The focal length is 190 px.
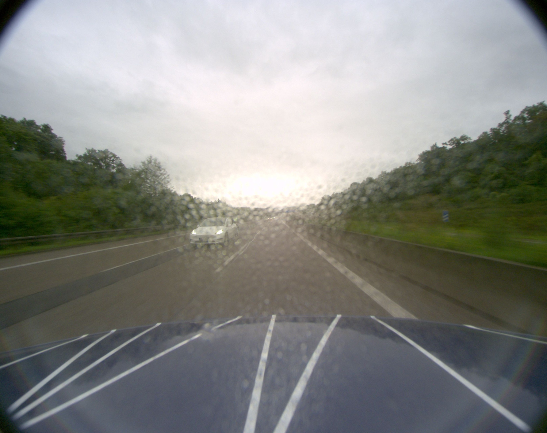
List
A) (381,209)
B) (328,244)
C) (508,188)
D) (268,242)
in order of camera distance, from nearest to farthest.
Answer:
(328,244) < (268,242) < (508,188) < (381,209)

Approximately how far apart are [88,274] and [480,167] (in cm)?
5705

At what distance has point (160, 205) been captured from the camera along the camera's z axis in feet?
83.4

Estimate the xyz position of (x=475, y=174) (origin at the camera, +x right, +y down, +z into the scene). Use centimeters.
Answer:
(3774, -826, 3613)

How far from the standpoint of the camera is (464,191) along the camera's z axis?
41221mm

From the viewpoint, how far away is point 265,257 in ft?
26.1

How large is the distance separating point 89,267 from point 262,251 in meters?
6.58

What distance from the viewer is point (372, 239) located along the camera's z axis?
22.0 feet

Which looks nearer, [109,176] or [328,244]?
[328,244]

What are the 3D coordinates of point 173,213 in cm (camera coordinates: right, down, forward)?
(-1710, -96, 3253)

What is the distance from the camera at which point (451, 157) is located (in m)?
47.4

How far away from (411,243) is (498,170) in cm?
4329

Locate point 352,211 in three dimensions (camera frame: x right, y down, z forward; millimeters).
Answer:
(30872, -2617, 75719)

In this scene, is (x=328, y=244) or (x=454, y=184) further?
(x=454, y=184)

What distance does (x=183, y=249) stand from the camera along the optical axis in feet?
34.4

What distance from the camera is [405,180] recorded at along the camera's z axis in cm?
6897

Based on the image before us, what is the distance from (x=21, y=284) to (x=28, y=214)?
12.1 m

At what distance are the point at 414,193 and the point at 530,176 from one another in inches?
720

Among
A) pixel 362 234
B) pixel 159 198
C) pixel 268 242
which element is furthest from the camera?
pixel 159 198

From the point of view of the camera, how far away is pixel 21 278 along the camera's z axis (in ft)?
19.0

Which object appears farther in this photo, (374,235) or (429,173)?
(429,173)

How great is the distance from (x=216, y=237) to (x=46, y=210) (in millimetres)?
14058

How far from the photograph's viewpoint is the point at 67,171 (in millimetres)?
32888
